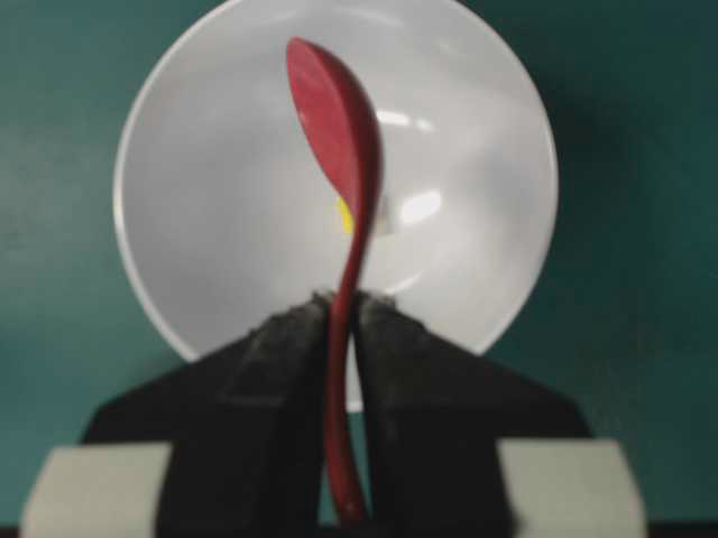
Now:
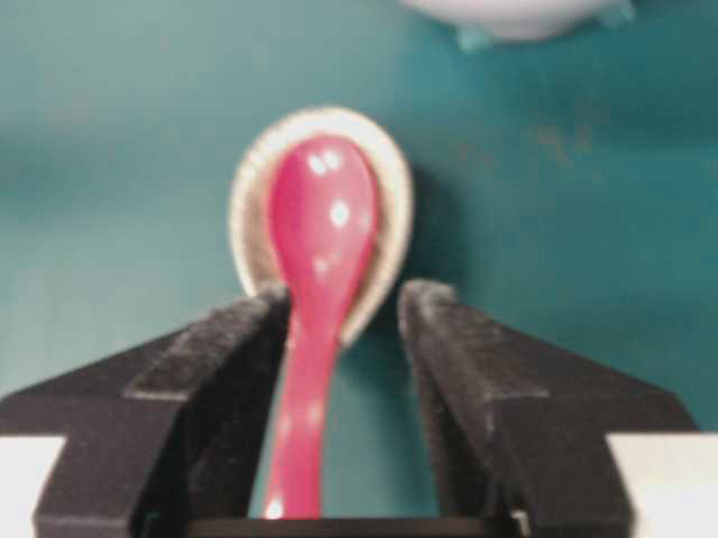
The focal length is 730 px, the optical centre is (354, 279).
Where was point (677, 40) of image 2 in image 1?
hidden
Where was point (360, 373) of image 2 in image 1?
out of view
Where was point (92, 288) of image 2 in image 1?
out of view
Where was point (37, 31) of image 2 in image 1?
out of view
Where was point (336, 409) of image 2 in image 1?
out of view
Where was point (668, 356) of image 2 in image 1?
out of view
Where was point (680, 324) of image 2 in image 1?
out of view
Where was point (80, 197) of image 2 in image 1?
out of view
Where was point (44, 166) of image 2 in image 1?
out of view
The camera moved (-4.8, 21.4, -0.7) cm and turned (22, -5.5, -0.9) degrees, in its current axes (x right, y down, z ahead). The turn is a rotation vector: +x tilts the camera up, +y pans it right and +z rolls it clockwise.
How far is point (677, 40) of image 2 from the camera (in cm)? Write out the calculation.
Same point in image 1: hidden, so can't triangulate
Depth ≈ 26.8 cm
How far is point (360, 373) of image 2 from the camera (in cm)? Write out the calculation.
Same point in image 1: out of view, so can't triangulate
Depth ≈ 24.6 cm
